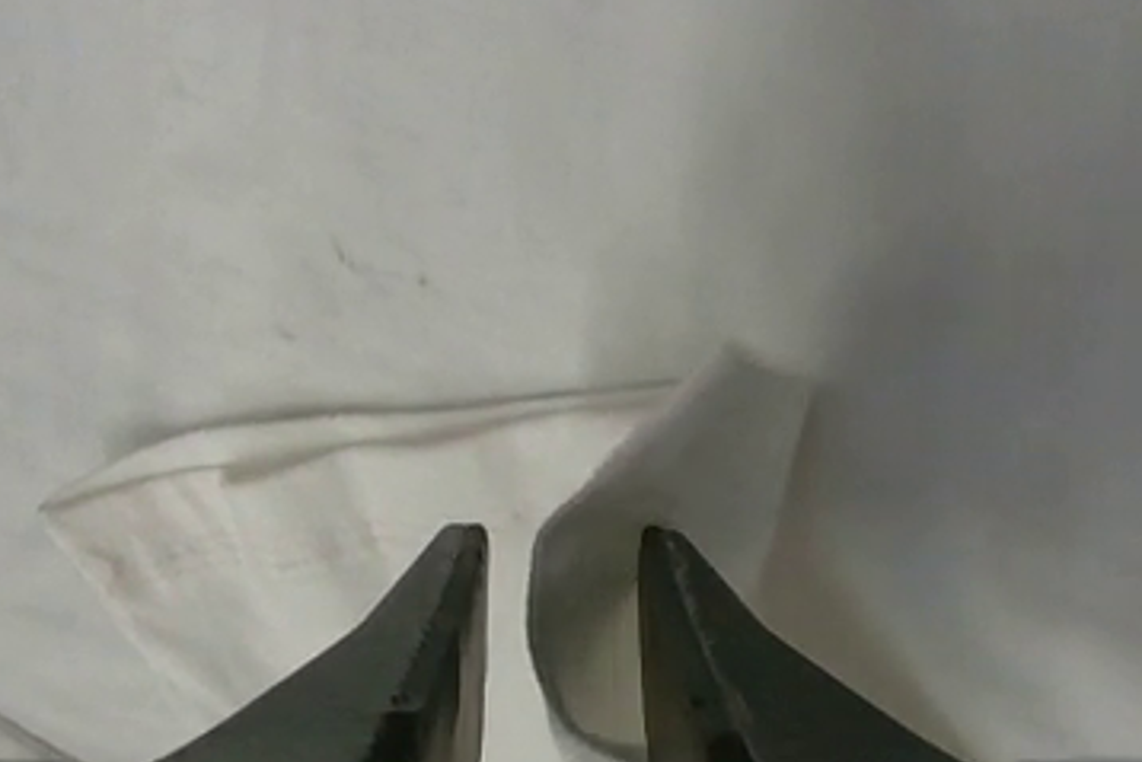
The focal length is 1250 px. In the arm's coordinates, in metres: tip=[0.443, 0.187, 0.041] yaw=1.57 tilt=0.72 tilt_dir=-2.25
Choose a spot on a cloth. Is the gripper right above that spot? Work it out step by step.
Cloth: pixel (103, 33)
Spot straight below the gripper: (559, 552)
Error right in the image ≈ -0.103 m
Error up in the image ≈ 0.048 m
Image right, in the arm's axes = (cos(yaw), sin(yaw)) = (cos(1.57), sin(1.57)) = (0.001, 1.000)
Image up, in the arm's axes = (-sin(yaw), cos(yaw)) = (-1.000, 0.001)
Move = error right × image right + error up × image up = -0.103 × (0.001, 1.000) + 0.048 × (-1.000, 0.001) = (-0.048, -0.103) m
New position = tip + move = (0.443, 0.187) + (-0.048, -0.103) = (0.395, 0.084) m
Distance to move = √((-0.048)² + (-0.103)²) = 0.114 m
Lined up (within 0.02 m)? 0.114 ≥ 0.02, so no
